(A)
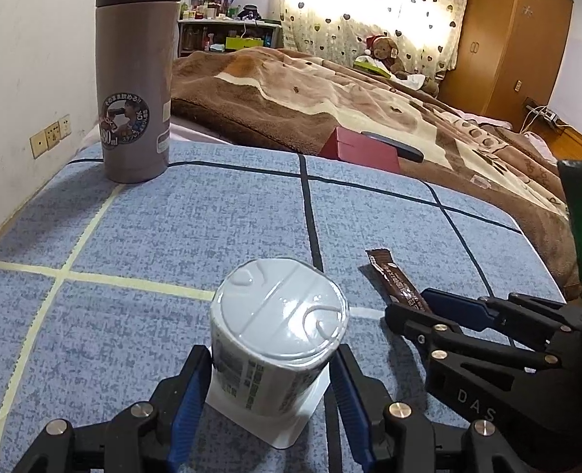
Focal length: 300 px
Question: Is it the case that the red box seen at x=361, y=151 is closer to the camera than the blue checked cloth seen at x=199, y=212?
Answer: No.

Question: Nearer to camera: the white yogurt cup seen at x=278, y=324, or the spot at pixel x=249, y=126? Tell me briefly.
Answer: The white yogurt cup seen at x=278, y=324, it seems.

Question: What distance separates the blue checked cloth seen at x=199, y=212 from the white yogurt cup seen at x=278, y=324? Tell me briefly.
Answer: Roughly 15.3cm.

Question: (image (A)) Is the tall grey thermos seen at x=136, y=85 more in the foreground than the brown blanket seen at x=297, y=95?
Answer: Yes.

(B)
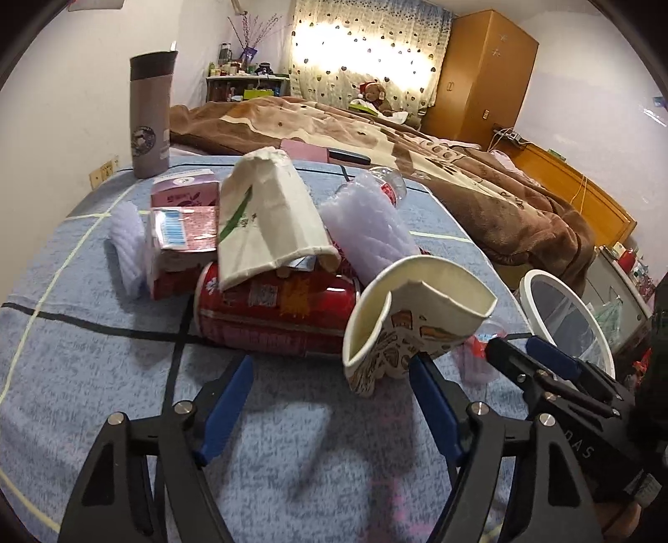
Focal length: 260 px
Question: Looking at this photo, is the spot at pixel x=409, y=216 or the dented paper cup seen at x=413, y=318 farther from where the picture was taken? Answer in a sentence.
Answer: It would be the spot at pixel x=409, y=216.

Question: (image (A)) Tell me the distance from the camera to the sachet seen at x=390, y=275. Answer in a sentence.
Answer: I'd say 19.5cm.

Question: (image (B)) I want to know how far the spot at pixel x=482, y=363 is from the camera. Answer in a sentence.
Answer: The camera is 15.8cm from the spot at pixel x=482, y=363.

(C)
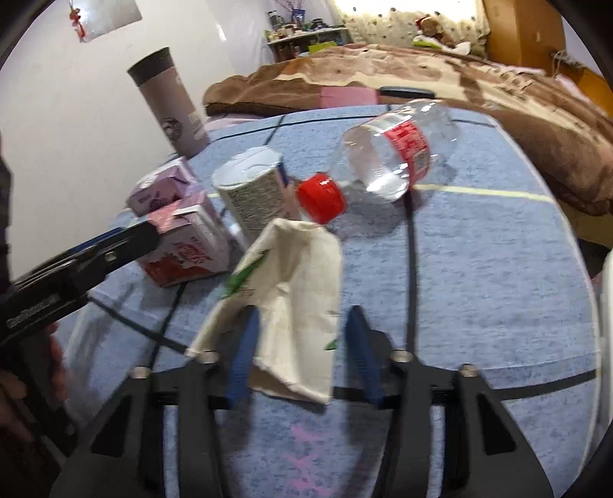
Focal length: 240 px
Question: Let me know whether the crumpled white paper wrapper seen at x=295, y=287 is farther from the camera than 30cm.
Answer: No.

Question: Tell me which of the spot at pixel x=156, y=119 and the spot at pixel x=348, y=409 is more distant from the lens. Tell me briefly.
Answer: Farther: the spot at pixel x=156, y=119

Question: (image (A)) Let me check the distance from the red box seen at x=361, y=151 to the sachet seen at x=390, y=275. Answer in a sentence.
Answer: I'd say 22.9cm.

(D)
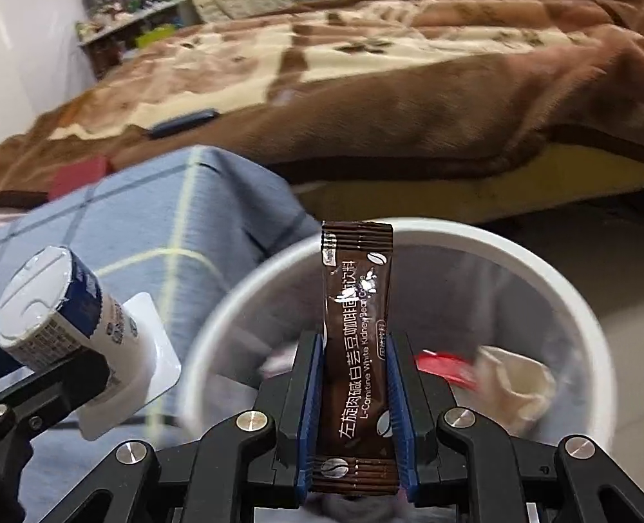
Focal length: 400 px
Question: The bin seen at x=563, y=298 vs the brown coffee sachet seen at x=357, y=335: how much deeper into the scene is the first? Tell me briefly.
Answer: Around 7.8cm deeper.

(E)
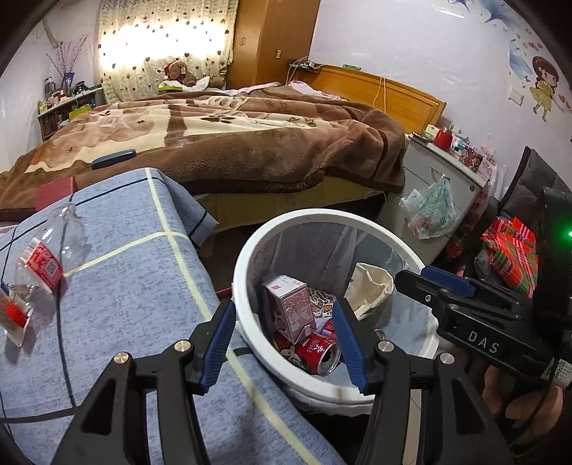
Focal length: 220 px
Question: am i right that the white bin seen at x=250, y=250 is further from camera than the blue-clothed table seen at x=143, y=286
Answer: Yes.

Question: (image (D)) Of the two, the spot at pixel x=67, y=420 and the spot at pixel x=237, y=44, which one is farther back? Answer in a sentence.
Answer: The spot at pixel x=237, y=44 is deeper.

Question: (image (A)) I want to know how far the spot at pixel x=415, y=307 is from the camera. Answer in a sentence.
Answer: It's about 17.4cm away.

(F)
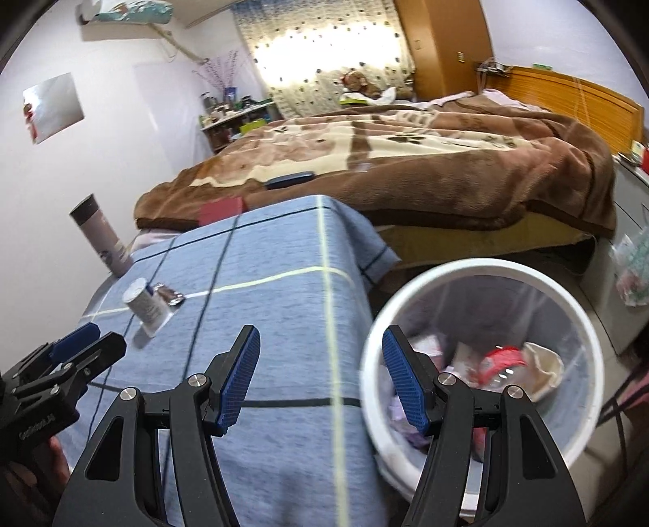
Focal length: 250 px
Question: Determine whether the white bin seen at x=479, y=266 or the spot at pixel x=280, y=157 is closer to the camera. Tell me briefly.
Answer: Going with the white bin seen at x=479, y=266.

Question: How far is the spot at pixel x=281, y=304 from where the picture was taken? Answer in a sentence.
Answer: The camera is 26.4cm from the spot at pixel x=281, y=304.

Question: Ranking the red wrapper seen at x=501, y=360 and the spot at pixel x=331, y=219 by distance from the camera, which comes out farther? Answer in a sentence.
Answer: It would be the spot at pixel x=331, y=219.

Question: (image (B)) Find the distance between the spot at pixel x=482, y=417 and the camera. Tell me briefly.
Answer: 6.4cm or so.

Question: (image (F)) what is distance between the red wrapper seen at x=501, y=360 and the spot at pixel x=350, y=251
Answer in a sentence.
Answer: They're about 27.0cm apart.

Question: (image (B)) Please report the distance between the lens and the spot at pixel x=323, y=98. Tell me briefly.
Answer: 204.1cm, roughly.

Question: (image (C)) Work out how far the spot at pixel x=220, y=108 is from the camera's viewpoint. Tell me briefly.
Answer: Approximately 52.2cm.

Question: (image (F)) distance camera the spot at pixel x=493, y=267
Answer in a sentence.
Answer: It's 22.0cm away.

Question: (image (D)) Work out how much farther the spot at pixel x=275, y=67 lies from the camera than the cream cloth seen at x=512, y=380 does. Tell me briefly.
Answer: by 59.9cm

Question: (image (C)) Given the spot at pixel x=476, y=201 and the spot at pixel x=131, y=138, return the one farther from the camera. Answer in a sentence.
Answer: I'd go with the spot at pixel x=131, y=138.

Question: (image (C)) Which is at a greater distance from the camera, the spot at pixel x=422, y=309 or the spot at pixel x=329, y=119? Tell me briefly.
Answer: The spot at pixel x=329, y=119.

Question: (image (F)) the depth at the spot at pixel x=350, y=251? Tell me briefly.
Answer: 38.9cm.

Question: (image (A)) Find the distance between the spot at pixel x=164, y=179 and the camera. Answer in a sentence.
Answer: I'd estimate 25.0cm.

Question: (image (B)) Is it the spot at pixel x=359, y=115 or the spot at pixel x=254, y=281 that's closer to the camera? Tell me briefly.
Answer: the spot at pixel x=254, y=281

